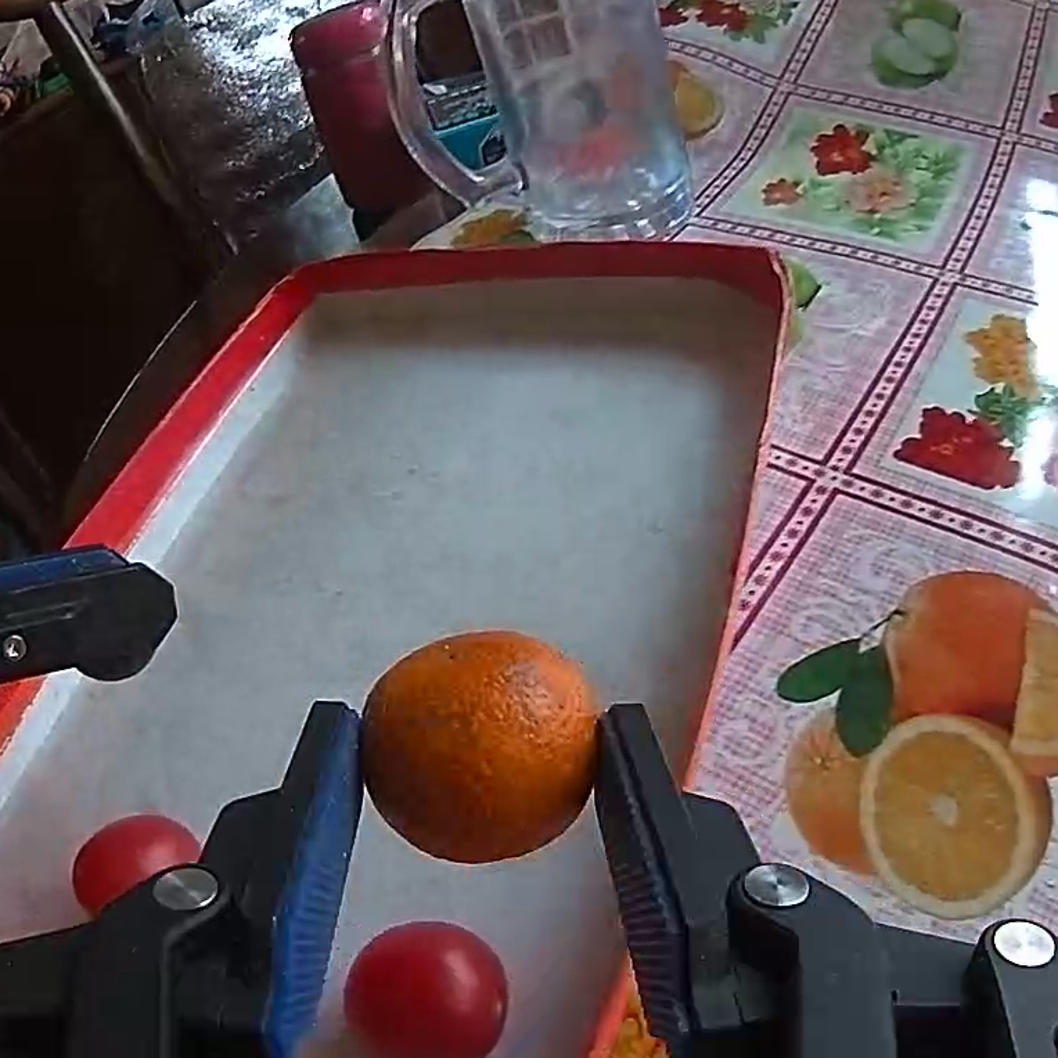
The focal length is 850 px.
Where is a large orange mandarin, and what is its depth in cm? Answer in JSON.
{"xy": [477, 756], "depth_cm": 10.8}
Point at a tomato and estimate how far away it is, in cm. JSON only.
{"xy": [423, 994], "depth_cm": 13.9}
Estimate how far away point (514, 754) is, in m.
0.11
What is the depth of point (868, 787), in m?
0.17
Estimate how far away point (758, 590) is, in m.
0.21
